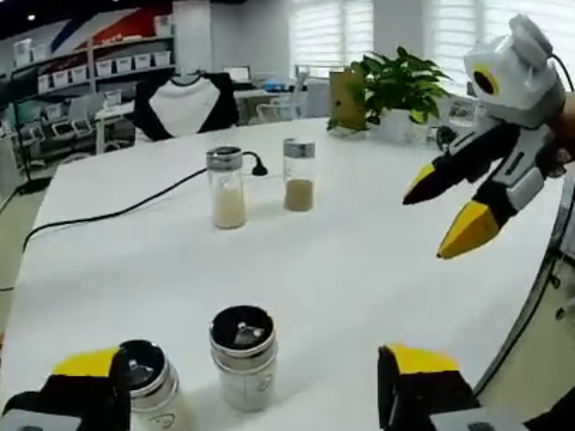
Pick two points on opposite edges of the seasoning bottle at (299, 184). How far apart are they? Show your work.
Real span ≈ 12.5 cm
Opposite edges: (299, 140), (299, 210)
Apparent span = 210 - 140 = 70 px
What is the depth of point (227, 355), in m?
0.174
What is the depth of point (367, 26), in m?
2.614
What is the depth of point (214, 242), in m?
0.451
